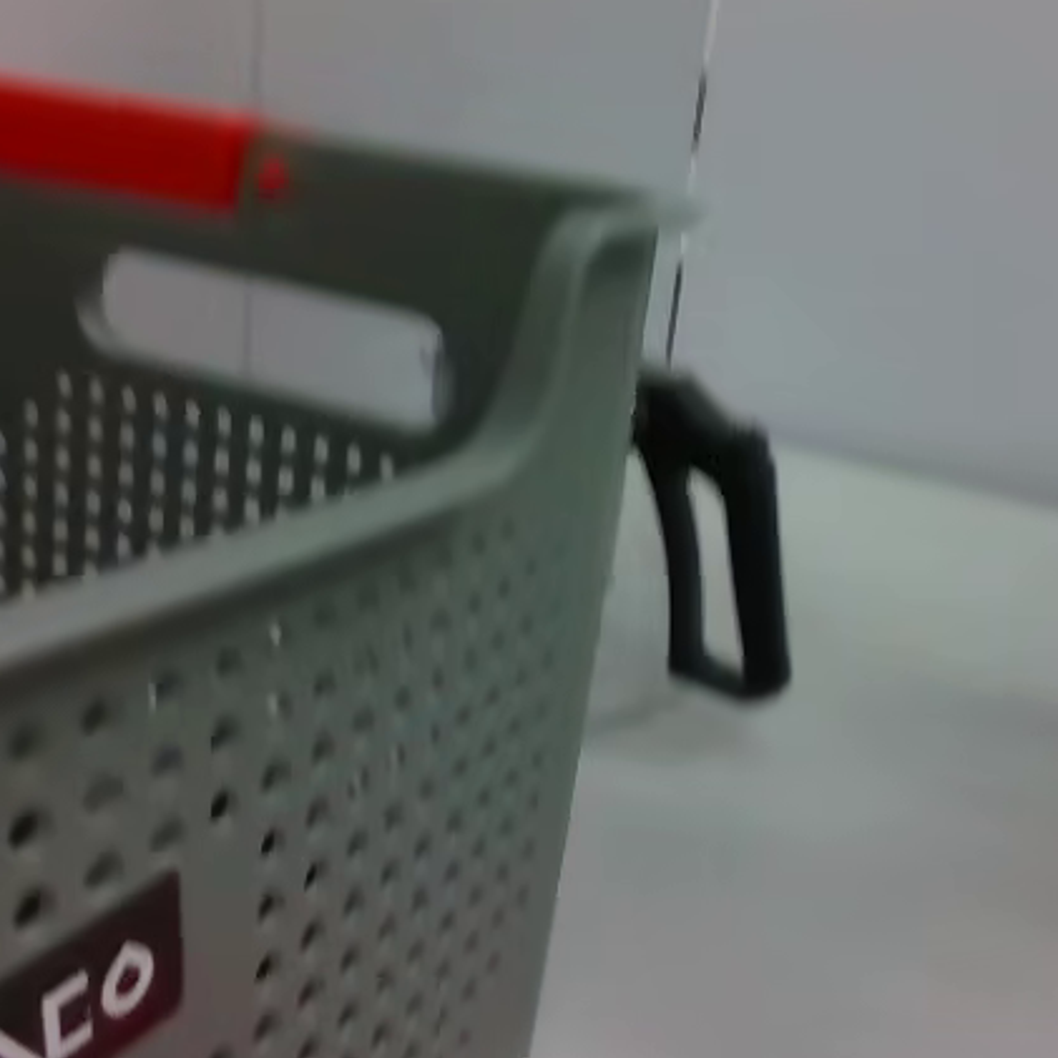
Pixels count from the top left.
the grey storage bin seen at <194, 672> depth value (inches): 7
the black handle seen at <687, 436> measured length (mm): 104
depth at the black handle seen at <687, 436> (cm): 47
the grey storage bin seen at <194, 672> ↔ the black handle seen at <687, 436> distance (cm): 30
